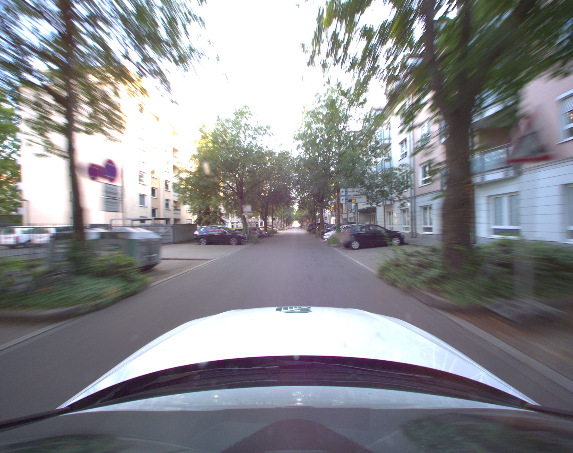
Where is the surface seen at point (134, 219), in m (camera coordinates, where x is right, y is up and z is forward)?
(-15.18, 0.50, 20.79)

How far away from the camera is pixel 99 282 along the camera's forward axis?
15.9ft

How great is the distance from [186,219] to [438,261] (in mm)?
39073

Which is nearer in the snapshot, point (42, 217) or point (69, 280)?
point (69, 280)

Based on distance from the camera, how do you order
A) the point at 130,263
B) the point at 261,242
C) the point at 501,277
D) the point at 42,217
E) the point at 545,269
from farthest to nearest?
the point at 42,217 → the point at 261,242 → the point at 130,263 → the point at 545,269 → the point at 501,277

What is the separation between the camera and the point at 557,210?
7.52 metres

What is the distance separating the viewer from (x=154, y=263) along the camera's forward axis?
8186mm

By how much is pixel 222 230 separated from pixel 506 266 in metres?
19.3

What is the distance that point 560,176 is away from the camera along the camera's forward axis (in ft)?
24.3

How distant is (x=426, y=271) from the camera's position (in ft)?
15.4

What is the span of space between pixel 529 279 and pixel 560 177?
6.72 meters

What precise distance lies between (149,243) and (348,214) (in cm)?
3352

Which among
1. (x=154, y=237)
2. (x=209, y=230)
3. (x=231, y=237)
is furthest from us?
(x=209, y=230)

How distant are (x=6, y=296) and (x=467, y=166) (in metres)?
9.36

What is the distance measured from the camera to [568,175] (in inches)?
283

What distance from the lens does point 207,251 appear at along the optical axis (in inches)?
567

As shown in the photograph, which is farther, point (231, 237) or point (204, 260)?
point (231, 237)

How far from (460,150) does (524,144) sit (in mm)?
1033

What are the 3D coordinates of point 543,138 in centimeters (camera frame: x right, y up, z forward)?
(351, 119, 298)

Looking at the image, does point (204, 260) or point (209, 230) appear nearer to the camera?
point (204, 260)

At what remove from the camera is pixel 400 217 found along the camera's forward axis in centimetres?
1891

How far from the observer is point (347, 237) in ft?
43.2

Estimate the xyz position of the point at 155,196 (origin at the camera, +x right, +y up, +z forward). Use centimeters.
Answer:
(-1894, 392, 2996)
